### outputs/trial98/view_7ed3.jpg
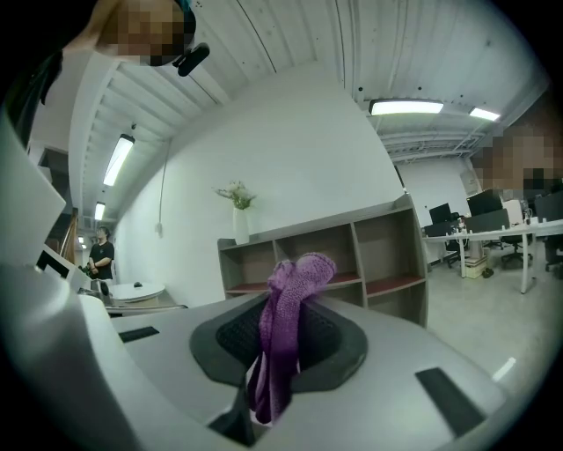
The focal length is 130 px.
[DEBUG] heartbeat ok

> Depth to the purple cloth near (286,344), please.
roughly 9 centimeters
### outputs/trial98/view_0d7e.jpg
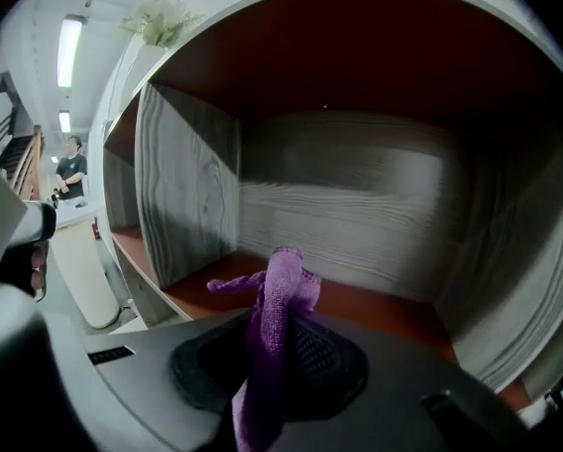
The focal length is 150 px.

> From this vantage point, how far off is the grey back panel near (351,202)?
roughly 16 centimeters
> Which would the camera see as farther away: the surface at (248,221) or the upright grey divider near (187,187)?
the surface at (248,221)
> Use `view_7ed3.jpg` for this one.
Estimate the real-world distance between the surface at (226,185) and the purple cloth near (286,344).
roughly 91 centimeters
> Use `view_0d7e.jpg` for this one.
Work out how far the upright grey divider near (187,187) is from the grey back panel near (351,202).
roughly 18 centimeters
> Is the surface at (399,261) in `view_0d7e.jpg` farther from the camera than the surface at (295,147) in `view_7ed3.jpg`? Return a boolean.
false
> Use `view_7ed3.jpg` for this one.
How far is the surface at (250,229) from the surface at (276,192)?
roughly 24 centimeters
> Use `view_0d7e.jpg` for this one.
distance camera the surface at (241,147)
roughly 21 centimeters
